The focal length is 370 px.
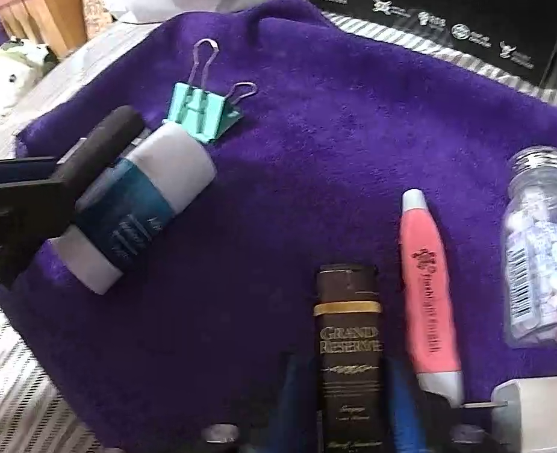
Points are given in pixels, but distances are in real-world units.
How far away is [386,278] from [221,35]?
18.2cm

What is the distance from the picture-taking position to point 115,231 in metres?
0.138

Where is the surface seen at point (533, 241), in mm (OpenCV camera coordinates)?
(90, 3, 109)

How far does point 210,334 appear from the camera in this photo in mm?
137

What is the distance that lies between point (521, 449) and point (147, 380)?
13.3 cm

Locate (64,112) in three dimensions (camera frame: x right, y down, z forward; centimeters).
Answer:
(-13.6, -7.3, 19.7)

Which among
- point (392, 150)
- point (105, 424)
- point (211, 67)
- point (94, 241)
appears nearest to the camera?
point (105, 424)

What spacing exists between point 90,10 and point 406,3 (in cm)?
70.0

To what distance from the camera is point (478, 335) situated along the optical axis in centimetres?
11.6

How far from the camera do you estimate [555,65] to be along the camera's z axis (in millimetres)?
206

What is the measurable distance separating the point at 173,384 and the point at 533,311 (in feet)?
0.434

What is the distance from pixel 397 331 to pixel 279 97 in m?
0.144

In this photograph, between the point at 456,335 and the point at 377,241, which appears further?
the point at 377,241

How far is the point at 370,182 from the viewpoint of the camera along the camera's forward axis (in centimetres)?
16.1

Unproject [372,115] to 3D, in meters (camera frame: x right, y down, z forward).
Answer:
(0.047, -0.059, 0.183)

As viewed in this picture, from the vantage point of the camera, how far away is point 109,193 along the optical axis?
13.9 cm

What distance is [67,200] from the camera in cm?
10.7

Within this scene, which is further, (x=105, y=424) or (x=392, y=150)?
(x=392, y=150)

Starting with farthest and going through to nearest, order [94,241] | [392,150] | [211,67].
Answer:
[211,67], [392,150], [94,241]

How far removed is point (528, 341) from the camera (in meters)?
0.104

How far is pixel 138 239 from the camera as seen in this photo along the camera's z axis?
5.74 inches

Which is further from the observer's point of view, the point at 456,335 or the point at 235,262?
the point at 235,262

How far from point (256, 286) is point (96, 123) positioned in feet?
0.518
